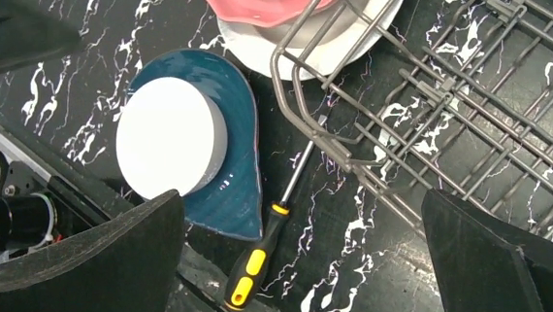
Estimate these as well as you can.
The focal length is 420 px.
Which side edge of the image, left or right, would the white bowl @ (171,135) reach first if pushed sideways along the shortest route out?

left

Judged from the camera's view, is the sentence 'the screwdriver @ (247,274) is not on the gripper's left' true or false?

false

